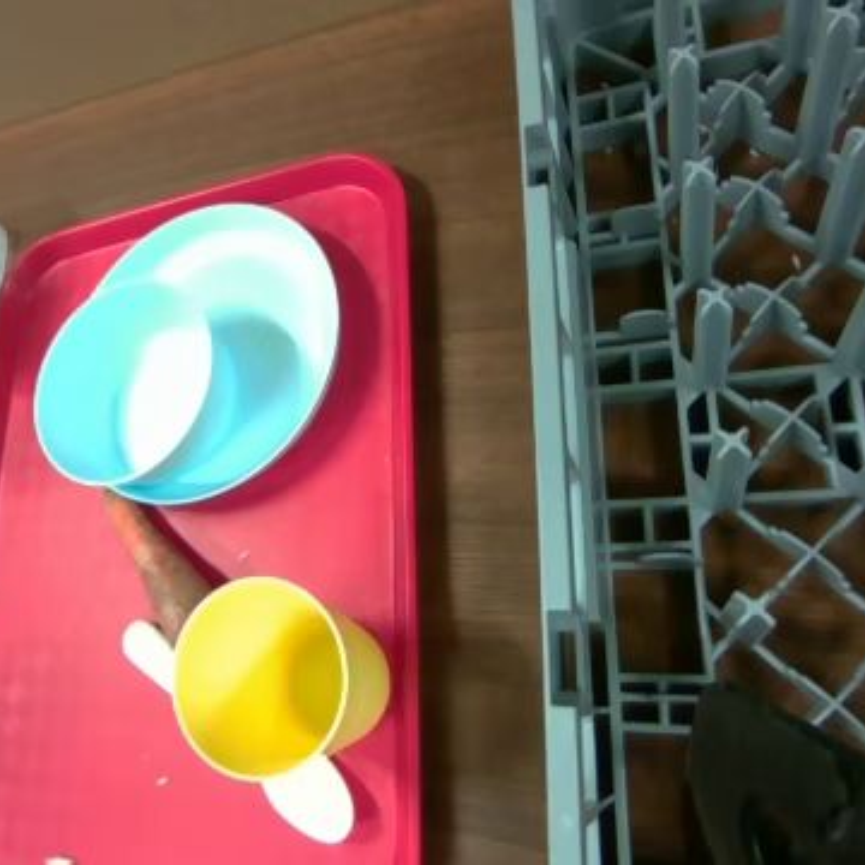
sideways move needed to align with the spoon? -> Left: 0.3 inches
How far must the end effector move forward until its tips are level with the spoon? -> About 7.0 inches
vertical distance from gripper axis to the spoon (end-effector frame)? -> Down: 9.1 inches
